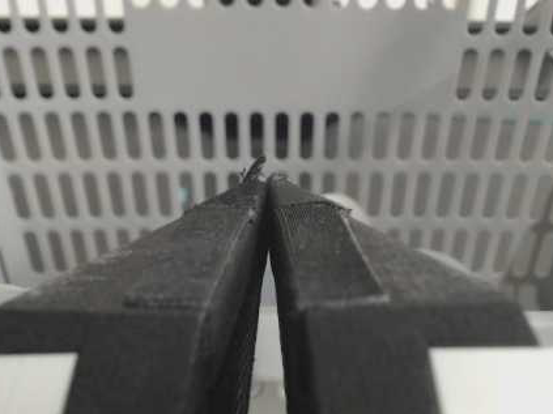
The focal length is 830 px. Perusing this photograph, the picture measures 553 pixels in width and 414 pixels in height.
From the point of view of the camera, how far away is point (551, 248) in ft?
1.90

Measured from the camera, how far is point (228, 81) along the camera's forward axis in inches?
19.20

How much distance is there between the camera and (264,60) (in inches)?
18.93

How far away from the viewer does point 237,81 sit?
488 millimetres

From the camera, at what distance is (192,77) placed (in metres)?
0.48

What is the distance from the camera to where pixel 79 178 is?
0.54 metres
